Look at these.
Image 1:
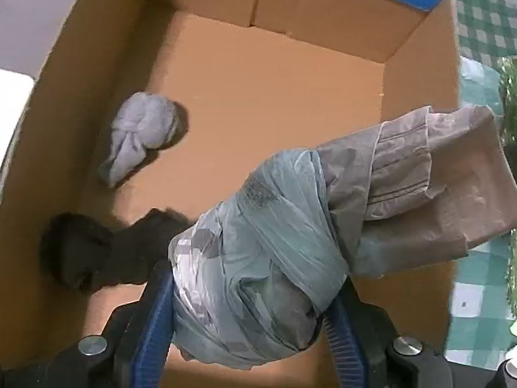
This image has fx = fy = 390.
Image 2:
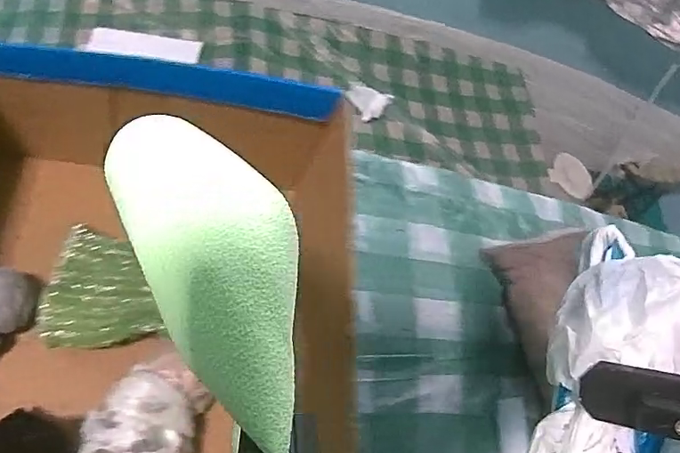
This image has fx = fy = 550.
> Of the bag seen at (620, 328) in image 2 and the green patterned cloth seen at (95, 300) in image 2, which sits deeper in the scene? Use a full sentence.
When the bag seen at (620, 328) in image 2 and the green patterned cloth seen at (95, 300) in image 2 are compared by camera distance, the farther is the green patterned cloth.
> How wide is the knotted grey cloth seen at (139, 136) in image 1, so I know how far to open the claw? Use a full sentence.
In reality, the knotted grey cloth seen at (139, 136) in image 1 is 2.5 in wide.
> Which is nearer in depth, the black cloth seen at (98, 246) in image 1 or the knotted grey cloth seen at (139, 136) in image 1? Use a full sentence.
When the black cloth seen at (98, 246) in image 1 and the knotted grey cloth seen at (139, 136) in image 1 are compared by distance to the camera, the closer is the black cloth.
